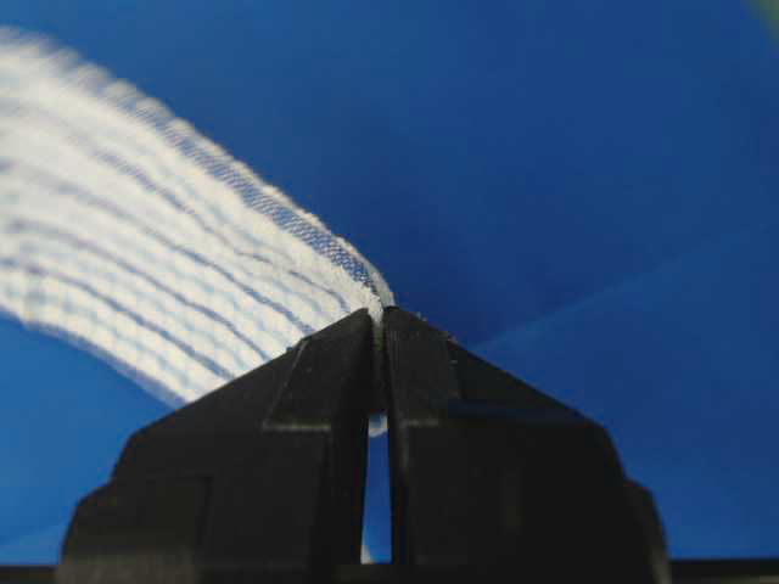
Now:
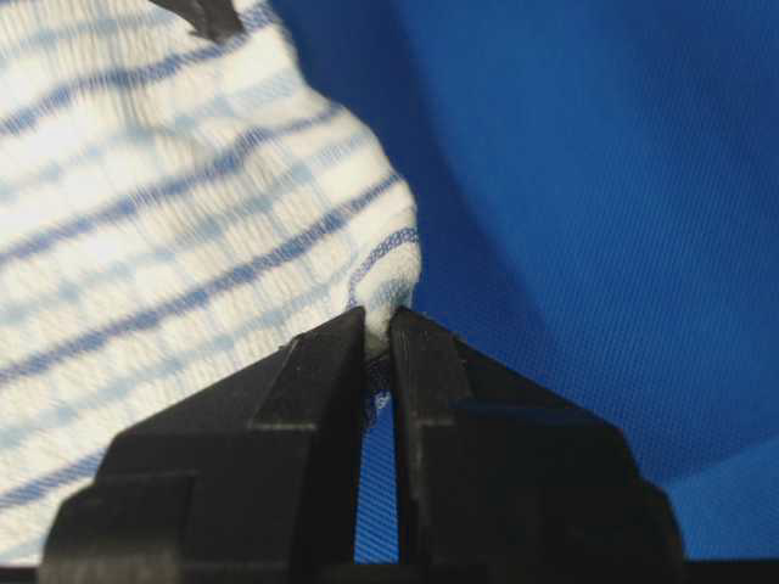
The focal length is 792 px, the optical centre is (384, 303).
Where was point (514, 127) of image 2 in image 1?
[567, 70]
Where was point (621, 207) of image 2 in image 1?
[639, 105]
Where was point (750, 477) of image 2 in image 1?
[738, 245]
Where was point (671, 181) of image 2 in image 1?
[670, 89]
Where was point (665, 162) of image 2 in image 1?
[665, 79]
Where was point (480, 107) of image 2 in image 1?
[546, 62]
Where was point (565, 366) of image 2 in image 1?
[611, 192]
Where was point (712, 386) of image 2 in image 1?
[708, 197]
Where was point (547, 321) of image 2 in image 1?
[597, 170]
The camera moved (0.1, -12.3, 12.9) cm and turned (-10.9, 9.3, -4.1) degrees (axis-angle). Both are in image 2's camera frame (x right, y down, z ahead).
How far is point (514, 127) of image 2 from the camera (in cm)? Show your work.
In image 1: (567, 70)
Lens distortion: small
Corrected for the turn = (567, 70) rotated by (10.9, -9.3, 4.1) degrees = (466, -87)
Parallax in y = -87 - 127 = -214 px
Pixels from centre = -87 - 303 = -390 px
Depth = (focal length * move down - pixels from centre * move ahead) / parallax = (792 * (-12.3) - (-390) * 12.9) / (-214) = (-9741.6 - (-5031)) / (-214) = -4710.6 / (-214) = 22.0 cm
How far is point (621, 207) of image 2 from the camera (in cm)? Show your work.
In image 1: (639, 105)
Lens distortion: small
Corrected for the turn = (639, 105) rotated by (10.9, -9.3, 4.1) degrees = (534, -38)
Parallax in y = -38 - 207 = -245 px
Pixels from centre = -38 - 303 = -341 px
Depth = (focal length * move down - pixels from centre * move ahead) / parallax = (792 * (-12.3) - (-341) * 12.9) / (-245) = (-9741.6 - (-4398.9)) / (-245) = -5342.7 / (-245) = 21.8 cm
